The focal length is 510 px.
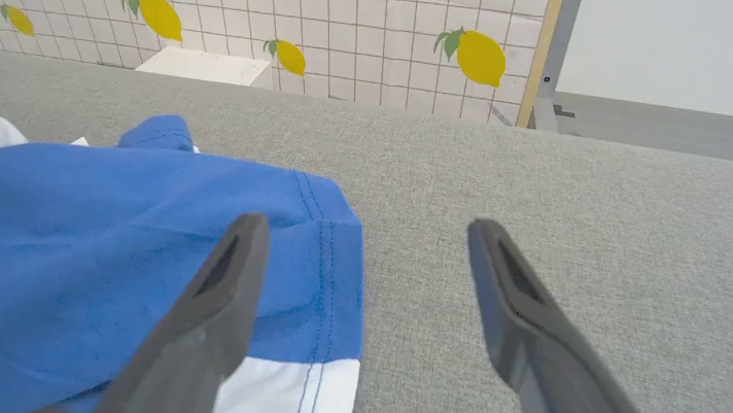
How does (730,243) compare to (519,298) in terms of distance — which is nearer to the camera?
(519,298)

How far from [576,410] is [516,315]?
18mm

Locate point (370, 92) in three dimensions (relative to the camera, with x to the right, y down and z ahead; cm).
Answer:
(0.6, -20.6, 91.2)

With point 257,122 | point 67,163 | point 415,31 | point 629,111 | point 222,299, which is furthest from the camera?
point 629,111

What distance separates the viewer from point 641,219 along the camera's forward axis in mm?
292

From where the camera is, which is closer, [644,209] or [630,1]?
[644,209]

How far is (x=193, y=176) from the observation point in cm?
21.3

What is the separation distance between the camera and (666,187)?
12.70 inches

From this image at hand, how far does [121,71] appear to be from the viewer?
16.60 inches

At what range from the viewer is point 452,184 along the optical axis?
0.306 meters

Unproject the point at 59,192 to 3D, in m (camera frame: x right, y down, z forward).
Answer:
(-0.115, -0.005, 0.186)

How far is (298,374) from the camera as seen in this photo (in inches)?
7.59

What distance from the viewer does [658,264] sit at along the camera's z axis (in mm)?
262

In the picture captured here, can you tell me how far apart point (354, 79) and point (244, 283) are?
86.0 centimetres

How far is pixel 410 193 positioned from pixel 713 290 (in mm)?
156

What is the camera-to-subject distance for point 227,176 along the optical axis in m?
0.220

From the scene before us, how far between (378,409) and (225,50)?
0.873 metres

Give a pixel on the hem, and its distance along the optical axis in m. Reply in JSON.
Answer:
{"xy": [286, 407], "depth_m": 0.181}
